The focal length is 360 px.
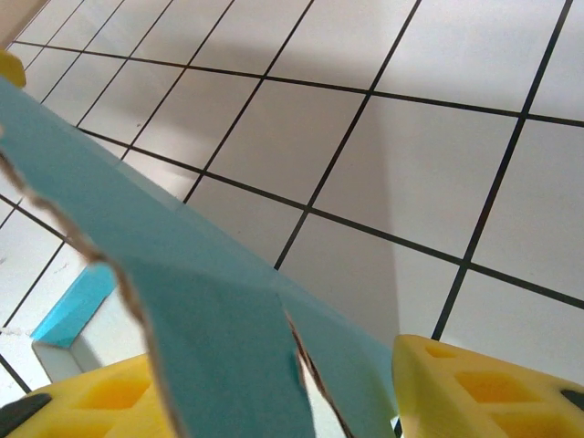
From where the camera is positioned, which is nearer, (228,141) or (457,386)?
(457,386)

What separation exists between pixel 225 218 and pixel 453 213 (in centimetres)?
15.0

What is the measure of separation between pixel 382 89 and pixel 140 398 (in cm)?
25.1

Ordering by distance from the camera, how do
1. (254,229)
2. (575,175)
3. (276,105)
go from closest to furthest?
1. (575,175)
2. (254,229)
3. (276,105)

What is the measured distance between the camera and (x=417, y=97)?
246 mm

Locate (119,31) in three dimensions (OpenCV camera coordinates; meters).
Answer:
(-0.214, -0.238, 0.444)

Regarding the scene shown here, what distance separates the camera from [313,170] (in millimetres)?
251

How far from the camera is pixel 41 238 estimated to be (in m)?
0.326

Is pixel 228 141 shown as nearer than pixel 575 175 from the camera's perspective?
No

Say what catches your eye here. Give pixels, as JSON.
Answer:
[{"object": "card", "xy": [210, 301]}]

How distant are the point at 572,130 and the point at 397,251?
118 millimetres

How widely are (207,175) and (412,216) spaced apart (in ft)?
0.524

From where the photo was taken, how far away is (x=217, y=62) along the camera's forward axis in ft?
1.128

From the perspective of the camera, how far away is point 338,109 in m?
0.266

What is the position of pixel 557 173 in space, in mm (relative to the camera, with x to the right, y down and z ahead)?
(144, -26, 192)

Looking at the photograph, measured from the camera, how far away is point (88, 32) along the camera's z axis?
18.68 inches

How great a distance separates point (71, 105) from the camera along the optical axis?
410 millimetres

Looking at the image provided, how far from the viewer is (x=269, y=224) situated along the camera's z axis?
24.5 centimetres
